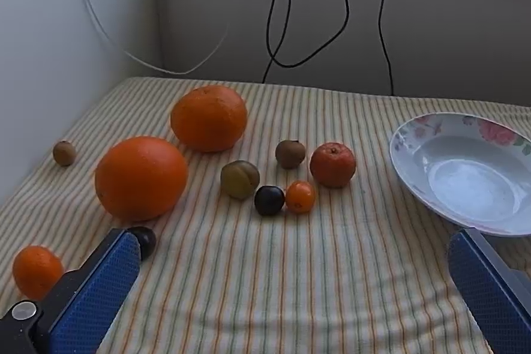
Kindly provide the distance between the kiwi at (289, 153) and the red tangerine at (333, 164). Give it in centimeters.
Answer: 5 cm
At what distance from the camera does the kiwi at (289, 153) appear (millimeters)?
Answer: 332 mm
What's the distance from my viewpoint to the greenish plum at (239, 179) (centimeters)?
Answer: 29 cm
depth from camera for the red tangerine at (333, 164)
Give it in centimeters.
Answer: 31 cm
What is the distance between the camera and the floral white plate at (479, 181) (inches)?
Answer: 13 in
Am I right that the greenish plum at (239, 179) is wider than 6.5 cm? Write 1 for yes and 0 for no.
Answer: 0
